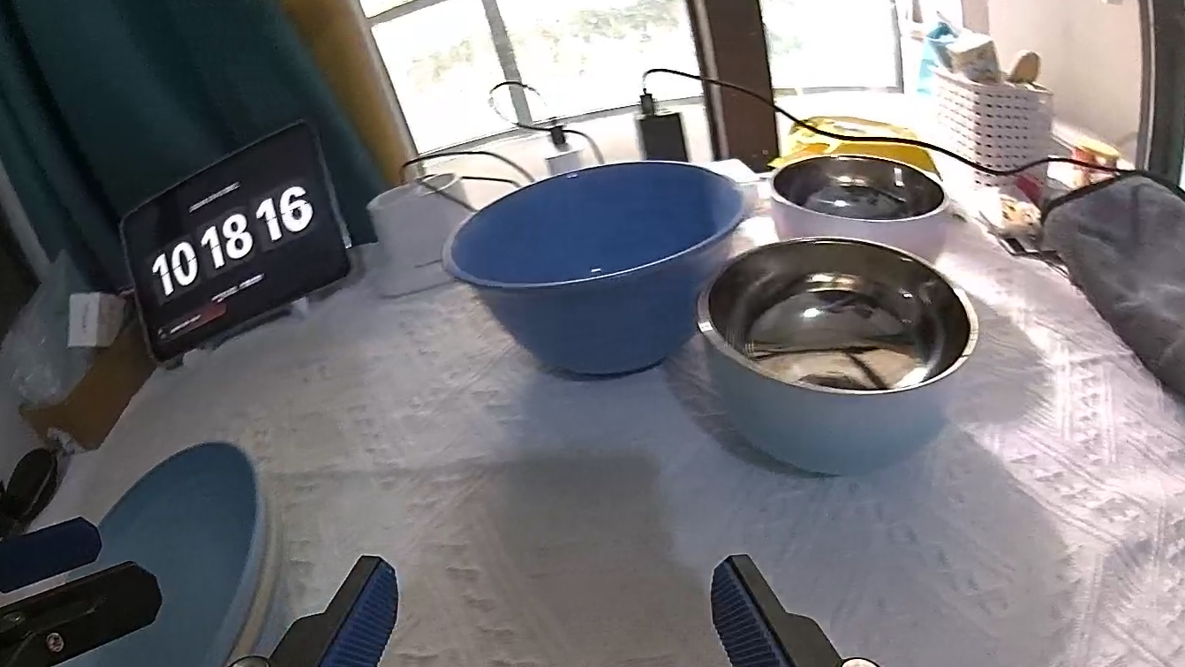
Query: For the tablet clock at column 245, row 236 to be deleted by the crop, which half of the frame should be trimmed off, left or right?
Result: left
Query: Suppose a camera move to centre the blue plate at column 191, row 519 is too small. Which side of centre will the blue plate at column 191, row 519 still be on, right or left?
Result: left
